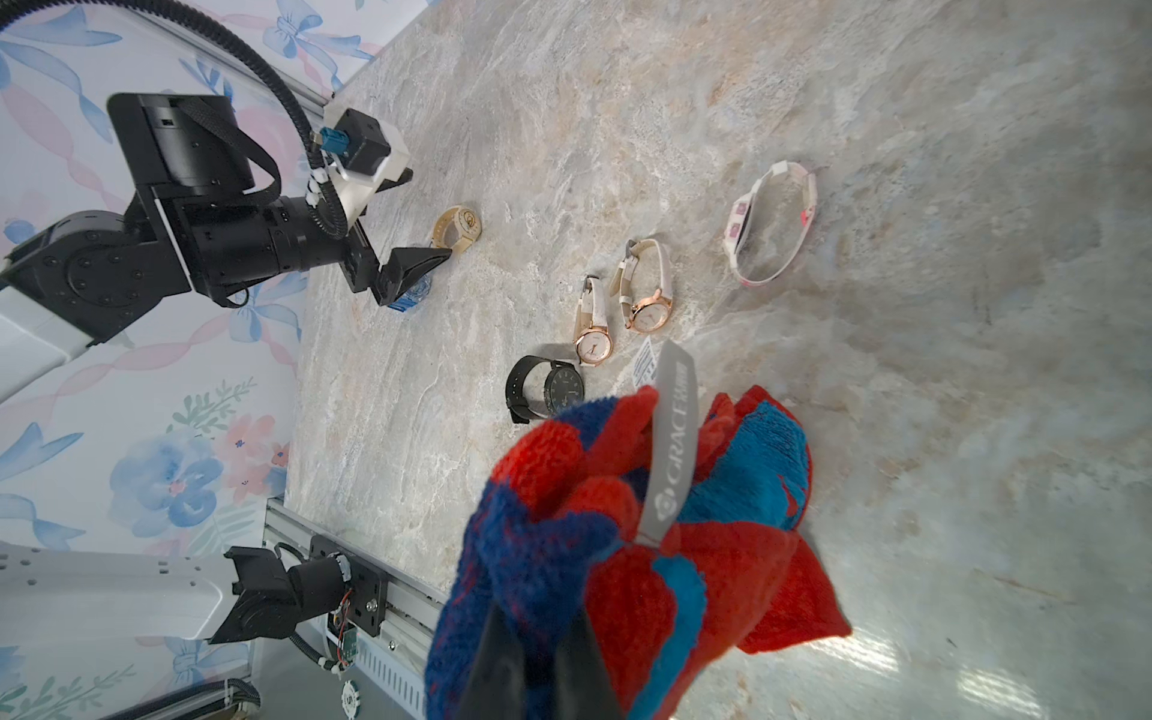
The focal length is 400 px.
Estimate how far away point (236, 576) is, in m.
0.434
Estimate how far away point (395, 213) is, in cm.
57.2
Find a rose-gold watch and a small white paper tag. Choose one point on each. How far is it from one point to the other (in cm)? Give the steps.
Rose-gold watch: pixel (645, 313), depth: about 29.9 cm
Small white paper tag: pixel (642, 356), depth: about 31.6 cm
Difference across the image: about 2.9 cm
Depth difference = 31.6 - 29.9 = 1.7 cm
Straight-line distance = sqrt(difference across the image^2 + depth difference^2) = sqrt(2.9^2 + 1.7^2) = 3.4 cm
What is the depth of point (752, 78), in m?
0.285
